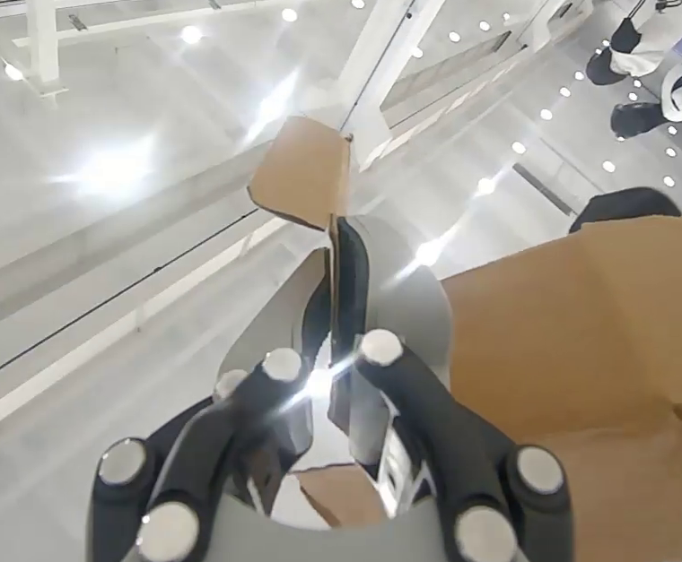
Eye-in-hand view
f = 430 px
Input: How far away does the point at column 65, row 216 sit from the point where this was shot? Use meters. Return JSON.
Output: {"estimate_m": 3.18}
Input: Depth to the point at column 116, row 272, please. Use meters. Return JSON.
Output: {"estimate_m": 3.48}
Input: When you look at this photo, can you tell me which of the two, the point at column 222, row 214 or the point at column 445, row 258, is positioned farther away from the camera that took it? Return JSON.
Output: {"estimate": "point at column 445, row 258"}
